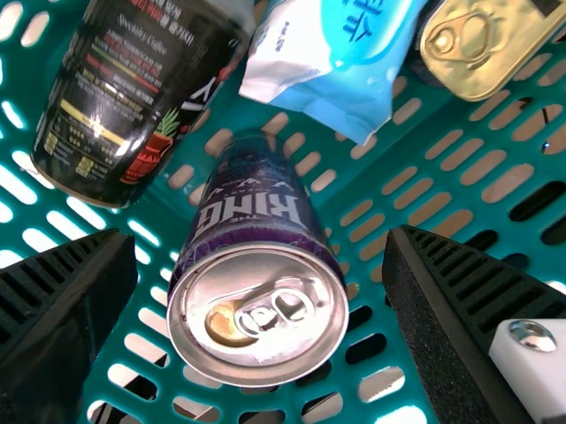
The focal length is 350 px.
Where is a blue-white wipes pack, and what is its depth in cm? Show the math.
Pixel: (325, 61)
Endpoints: (257, 30), (397, 73)
Size in the image = sqrt((397 - 257)^2 + (73 - 30)^2) = 146 px
Physical size ≈ 7.3 cm
Depth = focal length * physical size / size in the image = 350 * 7.3 / 146 = 17.5 cm
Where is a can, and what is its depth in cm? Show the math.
Pixel: (258, 308)
Endpoints: (189, 237), (345, 297)
Size in the image = sqrt((345 - 189)^2 + (297 - 237)^2) = 167 px
Physical size ≈ 5.1 cm
Depth = focal length * physical size / size in the image = 350 * 5.1 / 167 = 10.7 cm
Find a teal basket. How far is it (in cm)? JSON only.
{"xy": [448, 170], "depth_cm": 19.4}
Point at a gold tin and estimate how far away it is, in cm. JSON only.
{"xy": [476, 43], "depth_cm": 17.6}
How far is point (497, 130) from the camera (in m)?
0.186
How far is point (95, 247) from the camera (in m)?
0.101
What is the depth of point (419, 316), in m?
0.088
